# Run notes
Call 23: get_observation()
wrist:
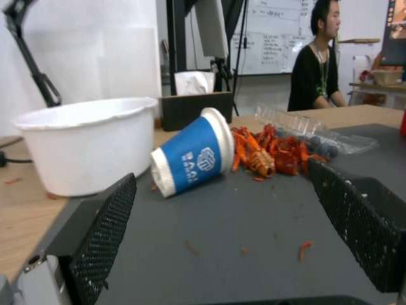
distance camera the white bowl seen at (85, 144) 11.7 inches
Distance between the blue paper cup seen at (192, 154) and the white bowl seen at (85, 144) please 6.2 inches
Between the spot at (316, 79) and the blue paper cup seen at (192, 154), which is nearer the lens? The blue paper cup seen at (192, 154)
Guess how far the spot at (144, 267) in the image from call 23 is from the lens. 8.4 inches
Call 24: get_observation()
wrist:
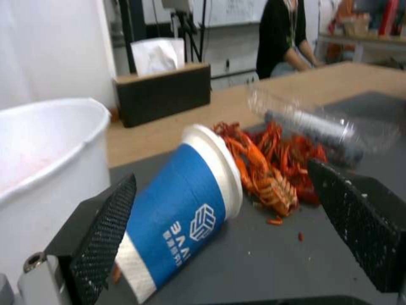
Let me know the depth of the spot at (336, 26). 55.0 inches
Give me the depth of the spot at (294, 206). 9.4 inches
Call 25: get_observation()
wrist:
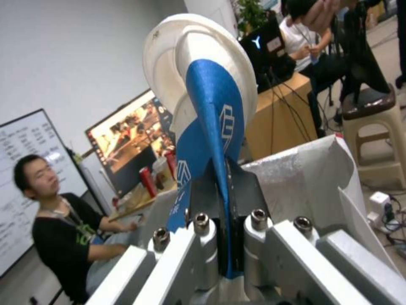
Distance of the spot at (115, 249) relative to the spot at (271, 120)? 51.6 inches
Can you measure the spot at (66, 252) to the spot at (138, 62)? 130.3 inches
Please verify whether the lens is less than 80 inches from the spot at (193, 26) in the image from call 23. No
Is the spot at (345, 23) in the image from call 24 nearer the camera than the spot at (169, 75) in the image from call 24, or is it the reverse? The spot at (169, 75) in the image from call 24
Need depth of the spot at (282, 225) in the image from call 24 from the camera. 9.3 inches
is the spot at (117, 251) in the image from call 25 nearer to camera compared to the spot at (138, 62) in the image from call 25 Yes
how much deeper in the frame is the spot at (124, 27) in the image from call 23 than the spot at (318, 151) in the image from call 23 9.7 inches
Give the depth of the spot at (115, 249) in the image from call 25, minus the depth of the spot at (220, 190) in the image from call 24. 50.9 inches
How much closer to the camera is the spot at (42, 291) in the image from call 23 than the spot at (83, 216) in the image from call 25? 60.4 inches
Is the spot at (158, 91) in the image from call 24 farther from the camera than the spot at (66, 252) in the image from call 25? No
